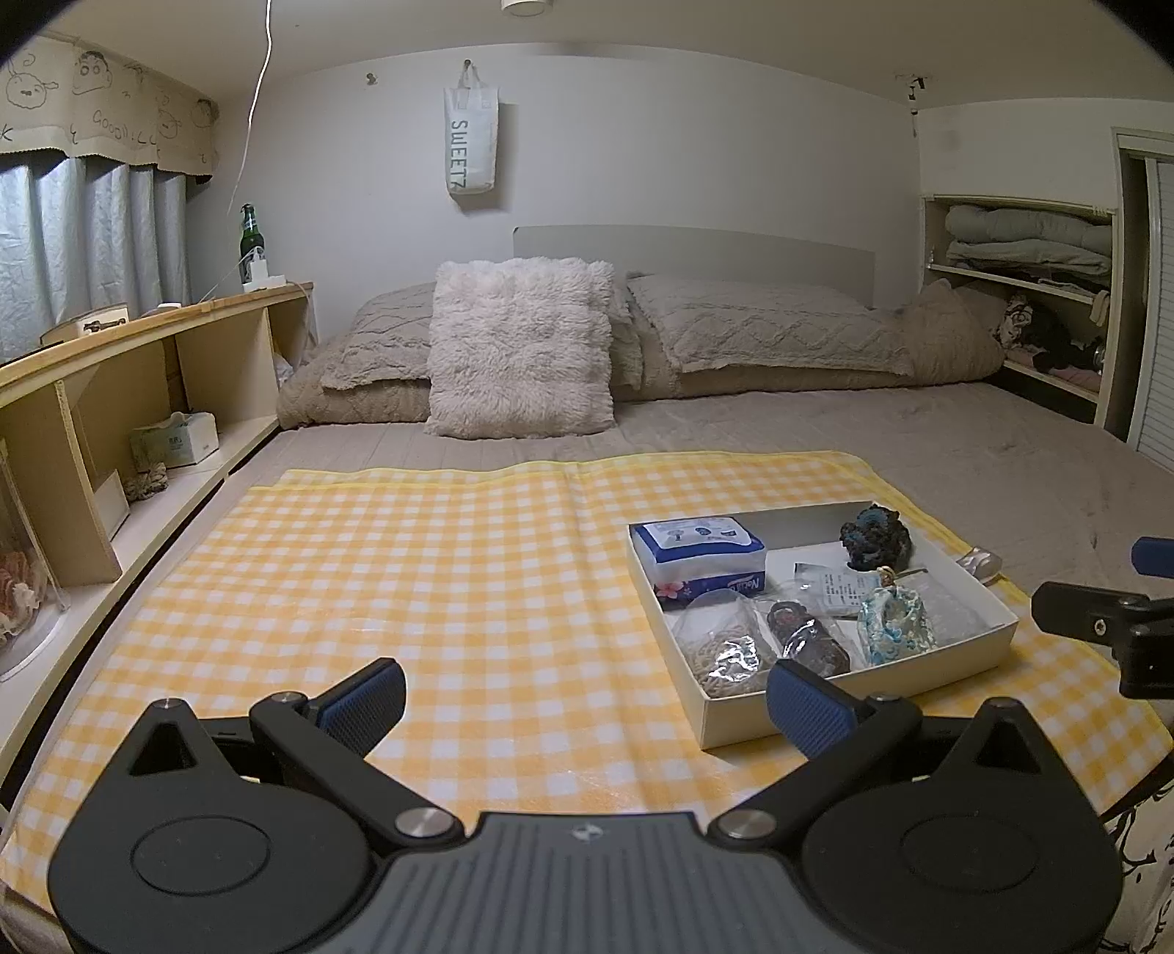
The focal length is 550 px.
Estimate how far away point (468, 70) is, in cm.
101.6
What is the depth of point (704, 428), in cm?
100.8
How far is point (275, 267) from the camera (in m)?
1.189
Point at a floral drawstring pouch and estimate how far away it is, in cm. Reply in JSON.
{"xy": [895, 621], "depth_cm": 40.2}
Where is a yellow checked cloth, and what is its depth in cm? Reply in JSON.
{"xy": [440, 573], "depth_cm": 59.0}
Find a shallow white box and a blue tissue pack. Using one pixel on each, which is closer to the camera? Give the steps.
Shallow white box: pixel (946, 665), depth: about 36.3 cm
Blue tissue pack: pixel (697, 558), depth: about 50.4 cm
Depths: 36.3 < 50.4
Closer to the camera: shallow white box
